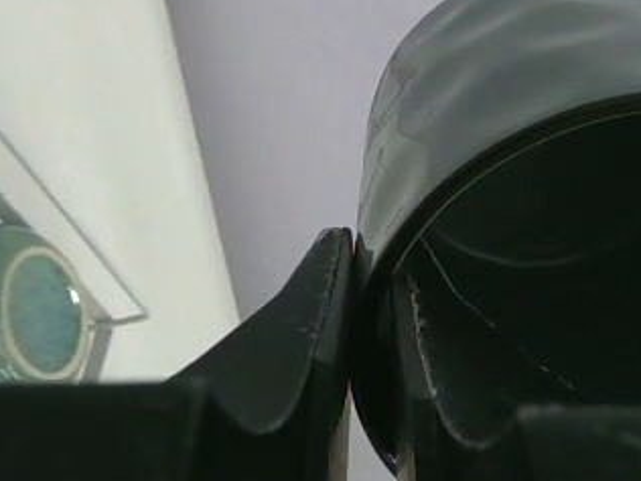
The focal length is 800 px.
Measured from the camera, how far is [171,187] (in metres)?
0.875

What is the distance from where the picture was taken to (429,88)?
13.1 centimetres

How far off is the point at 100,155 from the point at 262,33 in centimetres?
32.7

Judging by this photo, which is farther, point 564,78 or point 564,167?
point 564,167

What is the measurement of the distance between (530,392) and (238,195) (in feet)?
3.118

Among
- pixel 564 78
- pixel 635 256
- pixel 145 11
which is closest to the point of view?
pixel 564 78

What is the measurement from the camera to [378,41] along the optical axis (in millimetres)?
950

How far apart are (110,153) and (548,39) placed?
2.277ft

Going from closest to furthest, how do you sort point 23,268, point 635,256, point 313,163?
point 635,256
point 23,268
point 313,163

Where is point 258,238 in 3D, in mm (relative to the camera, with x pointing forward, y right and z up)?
(1016, -77, 5)

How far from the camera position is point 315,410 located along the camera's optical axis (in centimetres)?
8.6

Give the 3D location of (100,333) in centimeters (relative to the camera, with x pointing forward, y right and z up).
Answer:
(52.5, -14.0, -5.8)

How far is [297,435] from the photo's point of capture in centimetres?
7.2

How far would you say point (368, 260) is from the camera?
0.114 m

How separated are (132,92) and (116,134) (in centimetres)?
7.1

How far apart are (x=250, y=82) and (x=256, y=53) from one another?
3.7cm

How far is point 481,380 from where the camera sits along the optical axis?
81 millimetres

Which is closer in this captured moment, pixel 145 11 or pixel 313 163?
pixel 145 11

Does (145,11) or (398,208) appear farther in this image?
(145,11)

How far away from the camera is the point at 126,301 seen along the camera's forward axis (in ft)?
2.440

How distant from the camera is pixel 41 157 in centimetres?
66.7

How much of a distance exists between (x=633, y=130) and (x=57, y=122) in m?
0.607

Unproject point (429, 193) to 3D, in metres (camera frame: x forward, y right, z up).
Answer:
(0.105, 0.014, 0.006)
